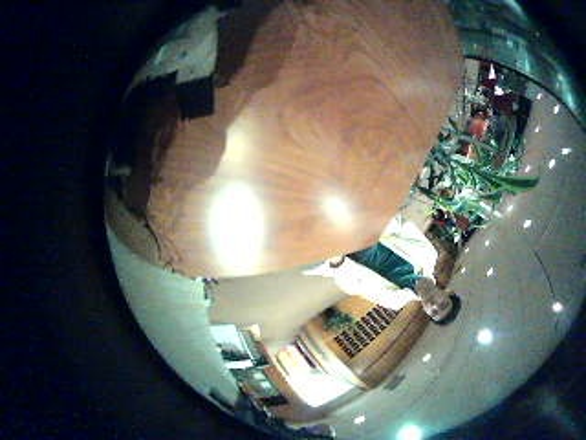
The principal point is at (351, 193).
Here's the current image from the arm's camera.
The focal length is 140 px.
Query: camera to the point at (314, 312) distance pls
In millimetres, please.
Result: 2816 millimetres.
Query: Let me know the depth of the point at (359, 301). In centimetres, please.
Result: 376.9 centimetres.
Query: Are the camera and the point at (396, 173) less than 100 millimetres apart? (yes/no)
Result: No.
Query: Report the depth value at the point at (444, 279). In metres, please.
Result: 4.882 metres.
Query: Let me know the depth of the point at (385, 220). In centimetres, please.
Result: 30.9 centimetres.
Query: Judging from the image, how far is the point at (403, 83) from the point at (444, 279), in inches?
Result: 296.0 inches.
